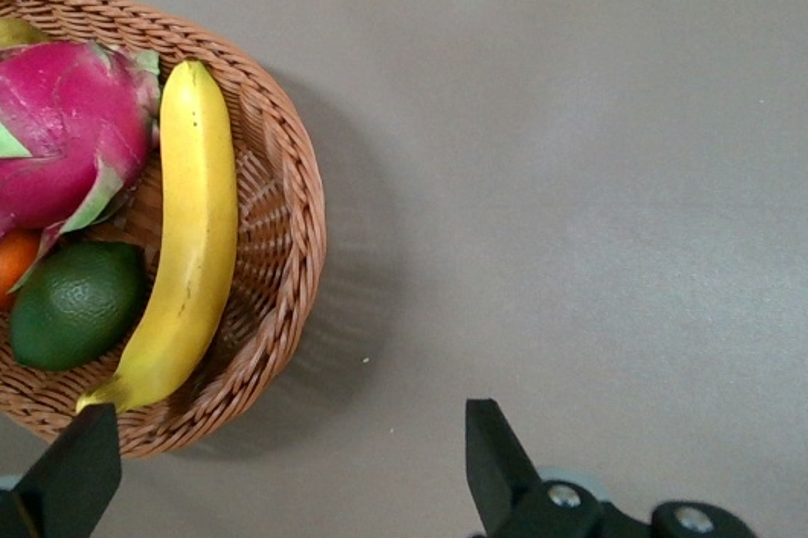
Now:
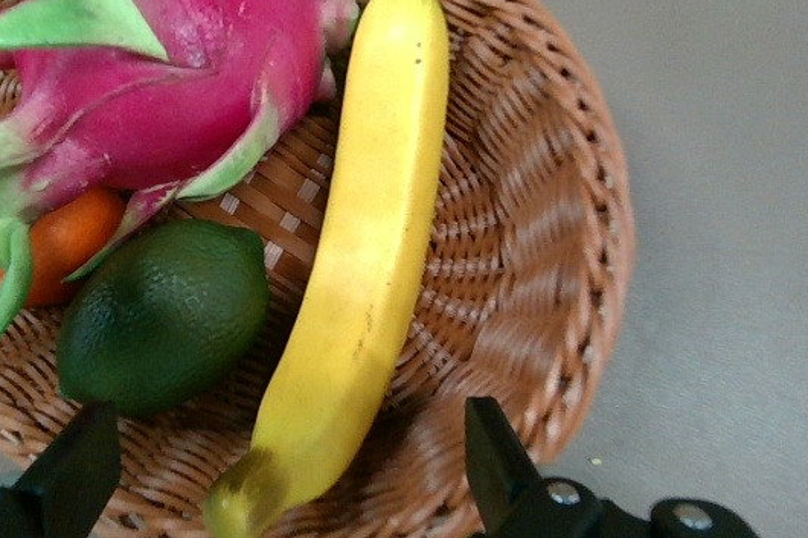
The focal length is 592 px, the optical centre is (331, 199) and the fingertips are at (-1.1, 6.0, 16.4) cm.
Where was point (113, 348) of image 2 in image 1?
[38, 331]
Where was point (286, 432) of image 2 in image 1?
[131, 364]
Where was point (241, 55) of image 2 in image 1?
[80, 142]
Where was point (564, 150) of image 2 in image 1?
[288, 171]
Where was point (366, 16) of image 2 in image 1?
[164, 95]
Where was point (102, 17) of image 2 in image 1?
out of view
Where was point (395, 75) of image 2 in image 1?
[184, 134]
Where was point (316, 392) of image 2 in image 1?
[152, 339]
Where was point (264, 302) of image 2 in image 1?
[134, 287]
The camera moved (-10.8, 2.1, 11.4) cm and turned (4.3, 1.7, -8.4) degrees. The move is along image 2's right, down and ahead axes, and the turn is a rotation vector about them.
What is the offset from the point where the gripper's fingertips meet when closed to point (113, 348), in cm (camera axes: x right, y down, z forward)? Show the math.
Match in image 1: (38, 331)
Lens distortion: small
With the camera's turn undone = (38, 331) rotated by (-4.3, -1.7, 8.4) degrees = (-10, 333)
Parallax in x = -10 - 113 = -123 px
Pixels from centre = -10 - 331 = -341 px
Depth = (focal length * move right - pixels from centre * move ahead) / parallax = (592 * (-10.8) - (-341) * 11.4) / (-123) = (-6393.6 - (-3887.4)) / (-123) = -2506.2 / (-123) = 20.4 cm
Right of the camera = (x - centre x) * depth / focal length = (113 - 331) * 20.4 / 592 = -7.5 cm
Down from the camera = (y - centre y) * depth / focal length = (348 - 199) * 20.4 / 592 = 5.1 cm
From the fingertips = (right, down, depth) - fingertips = (-7.5, 5.1, 20.4) - (-1.1, 6.0, 16.4) = (-6.4, -0.9, 4.0) cm
Between the fingers? no
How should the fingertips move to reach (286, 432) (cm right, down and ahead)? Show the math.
Match in image 1: (131, 364)
Lens distortion: small
With the camera's turn undone = (131, 364) rotated by (-4.3, -1.7, 8.4) degrees = (80, 381)
Parallax in x = 80 - 286 = -206 px
Pixels from centre = 80 - 331 = -251 px
Depth = (focal length * move right - pixels from centre * move ahead) / parallax = (592 * (-10.8) - (-251) * 11.4) / (-206) = (-6393.6 - (-2861.4)) / (-206) = -3532.2 / (-206) = 17.1 cm
Right of the camera = (x - centre x) * depth / focal length = (286 - 331) * 17.1 / 592 = -1.3 cm
Down from the camera = (y - centre y) * depth / focal length = (432 - 199) * 17.1 / 592 = 6.7 cm
From the fingertips = (right, down, depth) - fingertips = (-1.3, 6.7, 17.1) - (-1.1, 6.0, 16.4) = (-0.2, 0.7, 0.7) cm
Between the fingers? maybe
